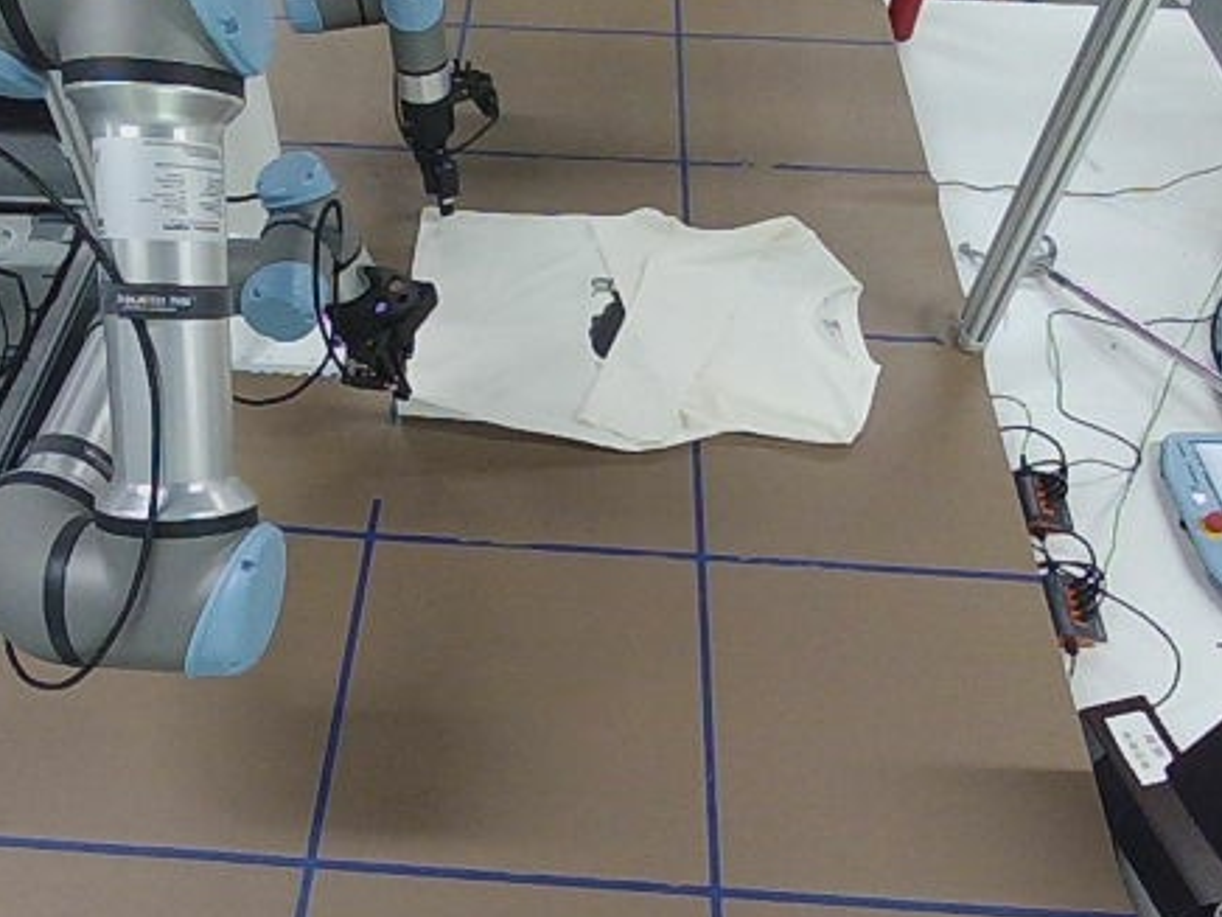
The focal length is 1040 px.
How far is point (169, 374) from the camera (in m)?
0.704
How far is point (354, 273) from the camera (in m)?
1.117
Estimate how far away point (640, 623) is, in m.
1.185
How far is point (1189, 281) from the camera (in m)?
1.696
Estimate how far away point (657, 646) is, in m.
1.165
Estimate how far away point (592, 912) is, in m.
0.996
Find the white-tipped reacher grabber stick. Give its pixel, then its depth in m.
(1046, 256), 1.696 m
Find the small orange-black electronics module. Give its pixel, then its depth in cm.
(1044, 497), 138.2 cm
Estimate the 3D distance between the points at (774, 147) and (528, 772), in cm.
119.4
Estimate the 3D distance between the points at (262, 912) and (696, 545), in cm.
64.1
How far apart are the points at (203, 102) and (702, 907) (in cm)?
80.5
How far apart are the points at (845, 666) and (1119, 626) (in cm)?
42.4
